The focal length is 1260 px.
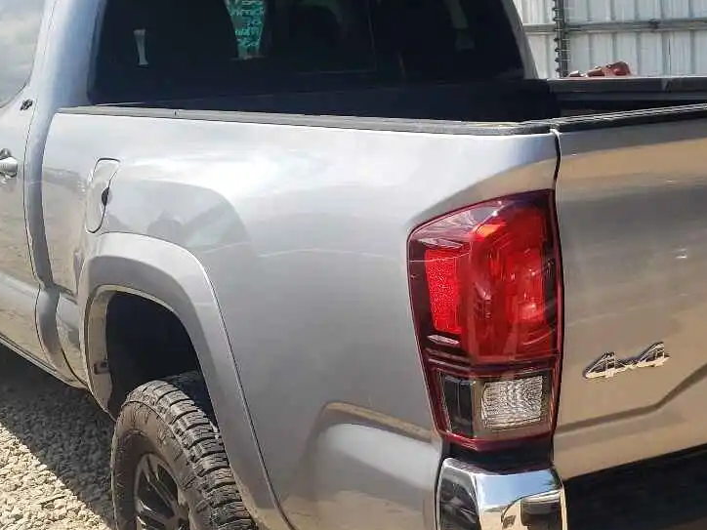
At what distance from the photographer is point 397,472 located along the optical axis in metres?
2.24

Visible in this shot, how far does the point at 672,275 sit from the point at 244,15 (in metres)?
2.27

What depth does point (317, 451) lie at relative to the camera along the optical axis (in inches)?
95.8

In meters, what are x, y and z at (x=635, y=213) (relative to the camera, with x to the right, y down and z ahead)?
(0.48, -0.09, 2.11)

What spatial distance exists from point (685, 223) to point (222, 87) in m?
2.15

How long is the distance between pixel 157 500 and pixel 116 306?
1.68 ft

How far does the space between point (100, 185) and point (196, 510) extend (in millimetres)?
915

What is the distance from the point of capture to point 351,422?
235 centimetres

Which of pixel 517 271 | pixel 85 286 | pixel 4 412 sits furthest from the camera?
pixel 4 412

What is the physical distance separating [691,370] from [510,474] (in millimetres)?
398

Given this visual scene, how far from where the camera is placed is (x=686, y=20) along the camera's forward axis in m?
9.56

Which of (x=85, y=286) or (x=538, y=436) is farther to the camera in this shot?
(x=85, y=286)

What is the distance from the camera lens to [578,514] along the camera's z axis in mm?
2163

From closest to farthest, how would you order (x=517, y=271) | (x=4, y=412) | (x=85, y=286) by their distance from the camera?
(x=517, y=271), (x=85, y=286), (x=4, y=412)

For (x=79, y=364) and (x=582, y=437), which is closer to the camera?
(x=582, y=437)

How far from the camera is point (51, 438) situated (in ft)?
17.4

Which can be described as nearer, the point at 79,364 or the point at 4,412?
the point at 79,364

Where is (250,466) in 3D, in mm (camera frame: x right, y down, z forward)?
(-209, 414, 2604)

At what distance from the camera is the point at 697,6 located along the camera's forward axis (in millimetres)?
9500

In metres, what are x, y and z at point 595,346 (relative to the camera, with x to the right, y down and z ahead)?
(0.41, 0.14, 2.08)

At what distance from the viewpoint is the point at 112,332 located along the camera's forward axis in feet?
11.1

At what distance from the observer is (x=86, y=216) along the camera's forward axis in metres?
3.33

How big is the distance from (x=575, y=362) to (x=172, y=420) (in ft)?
3.88
